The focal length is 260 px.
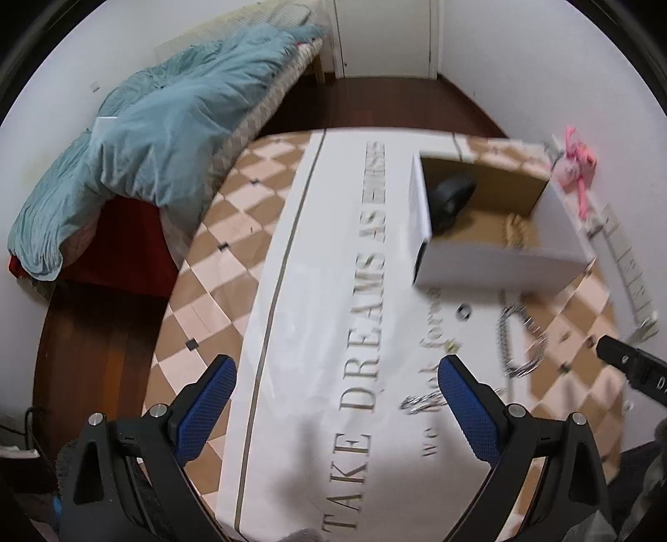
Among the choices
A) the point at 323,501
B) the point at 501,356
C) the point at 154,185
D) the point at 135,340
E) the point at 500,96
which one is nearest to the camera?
the point at 323,501

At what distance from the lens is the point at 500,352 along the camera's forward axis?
0.190 metres

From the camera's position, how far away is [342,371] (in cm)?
20.3

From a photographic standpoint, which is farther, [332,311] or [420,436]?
[332,311]

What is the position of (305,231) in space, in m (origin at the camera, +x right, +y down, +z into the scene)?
(-0.032, -0.057, 0.280)

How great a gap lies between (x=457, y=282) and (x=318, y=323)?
0.132 metres

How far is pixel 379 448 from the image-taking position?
0.168 meters

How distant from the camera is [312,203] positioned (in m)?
0.302

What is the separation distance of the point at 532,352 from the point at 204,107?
1.911 ft

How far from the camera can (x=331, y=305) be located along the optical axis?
23.3cm

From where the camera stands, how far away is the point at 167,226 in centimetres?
36.1

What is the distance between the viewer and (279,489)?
0.155m

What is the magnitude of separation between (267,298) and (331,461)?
0.526 ft

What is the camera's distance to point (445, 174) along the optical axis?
0.241 meters

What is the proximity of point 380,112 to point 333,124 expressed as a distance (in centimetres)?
32.4

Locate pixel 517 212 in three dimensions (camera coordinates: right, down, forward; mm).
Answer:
(235, -90, 256)

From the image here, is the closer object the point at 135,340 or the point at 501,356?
the point at 501,356
